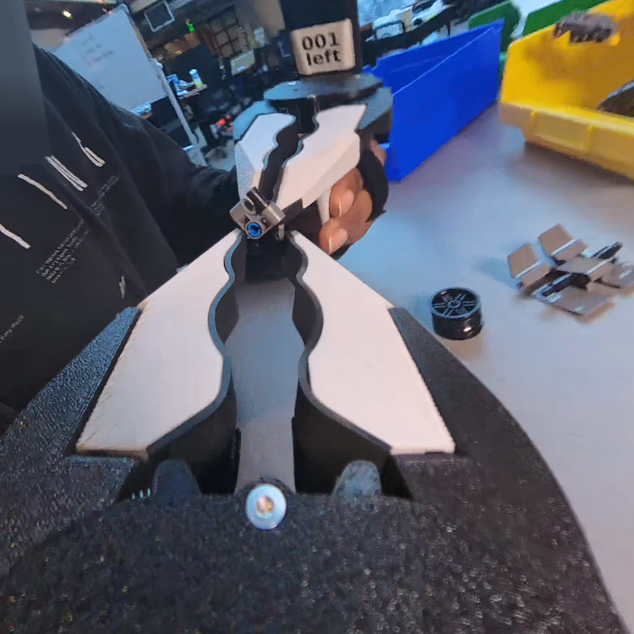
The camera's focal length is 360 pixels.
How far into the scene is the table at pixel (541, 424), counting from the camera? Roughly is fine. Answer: ~20 centimetres
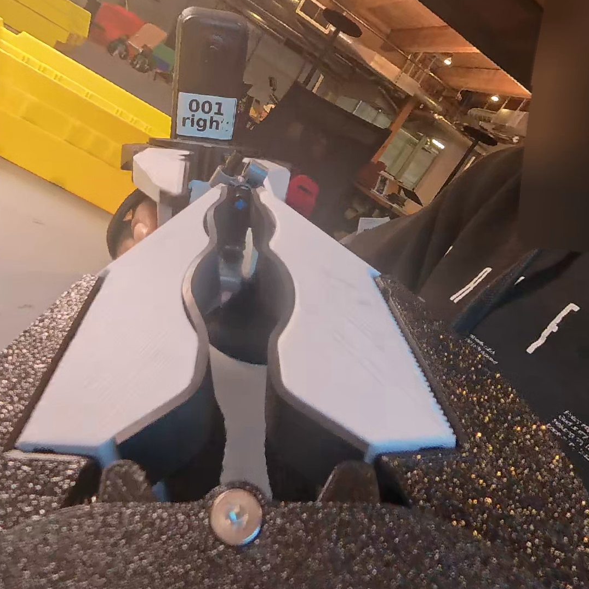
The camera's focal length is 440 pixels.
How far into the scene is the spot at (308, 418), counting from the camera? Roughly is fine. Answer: ~7 centimetres
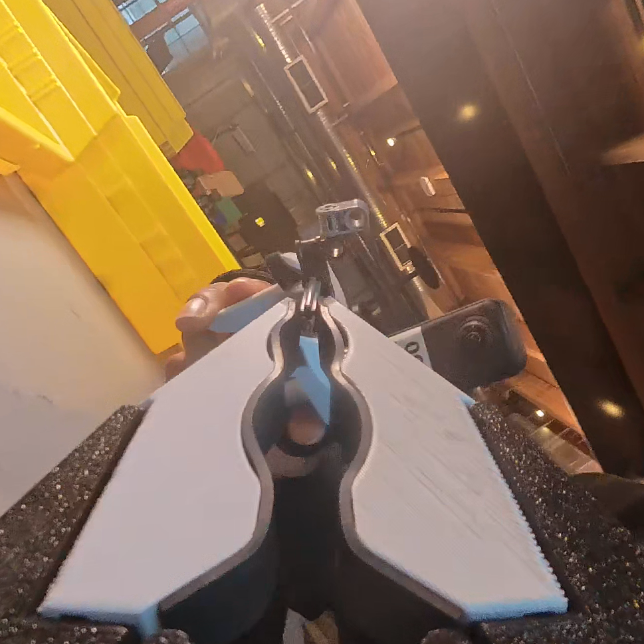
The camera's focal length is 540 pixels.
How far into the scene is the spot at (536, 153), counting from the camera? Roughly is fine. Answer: ~397 centimetres
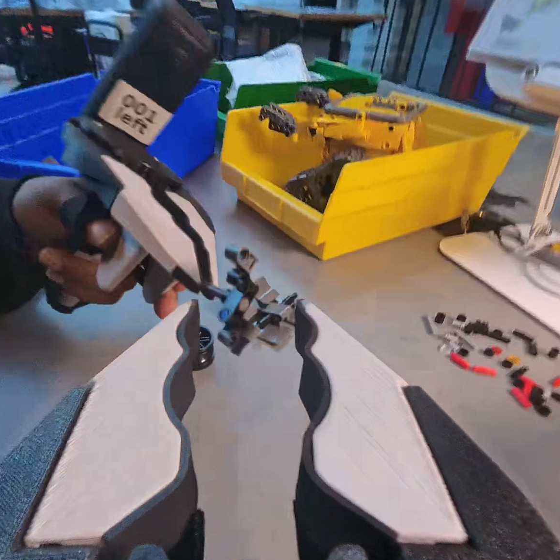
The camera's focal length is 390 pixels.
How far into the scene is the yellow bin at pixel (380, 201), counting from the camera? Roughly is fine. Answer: ~42 centimetres
